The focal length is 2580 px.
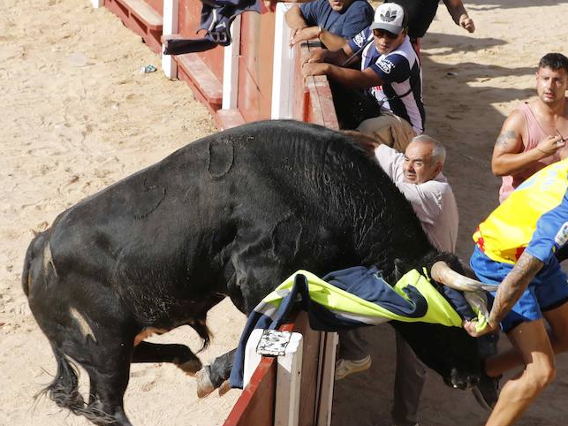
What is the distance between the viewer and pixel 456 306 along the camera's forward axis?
904cm

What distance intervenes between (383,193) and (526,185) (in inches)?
57.9

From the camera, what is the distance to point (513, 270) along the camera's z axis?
931 centimetres

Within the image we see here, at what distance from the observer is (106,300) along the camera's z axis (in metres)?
9.96

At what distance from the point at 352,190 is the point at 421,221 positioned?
198cm

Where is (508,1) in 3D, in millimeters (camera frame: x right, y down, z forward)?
(2216, -2089, 25570)

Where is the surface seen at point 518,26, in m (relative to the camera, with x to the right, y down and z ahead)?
(2.17, -1.73, 24.00)

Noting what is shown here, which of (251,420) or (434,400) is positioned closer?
(251,420)

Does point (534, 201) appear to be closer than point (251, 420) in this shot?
No

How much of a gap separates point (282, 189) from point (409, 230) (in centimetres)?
47

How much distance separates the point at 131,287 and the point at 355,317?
4.71 feet

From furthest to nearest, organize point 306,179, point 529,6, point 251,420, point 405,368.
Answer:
point 529,6
point 405,368
point 306,179
point 251,420

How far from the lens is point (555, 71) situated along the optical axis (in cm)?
1257

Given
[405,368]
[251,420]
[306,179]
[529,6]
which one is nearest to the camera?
[251,420]

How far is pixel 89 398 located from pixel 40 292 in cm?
68

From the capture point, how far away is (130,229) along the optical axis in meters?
9.61

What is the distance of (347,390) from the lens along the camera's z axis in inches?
489

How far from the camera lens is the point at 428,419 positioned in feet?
39.3

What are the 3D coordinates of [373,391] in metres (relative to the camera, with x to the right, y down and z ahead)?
(0.43, 0.86, 12.40)

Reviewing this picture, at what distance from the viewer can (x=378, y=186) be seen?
353 inches

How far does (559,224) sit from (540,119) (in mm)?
3511

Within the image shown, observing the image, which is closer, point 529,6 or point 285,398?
point 285,398

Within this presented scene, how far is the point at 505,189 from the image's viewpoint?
1321 centimetres
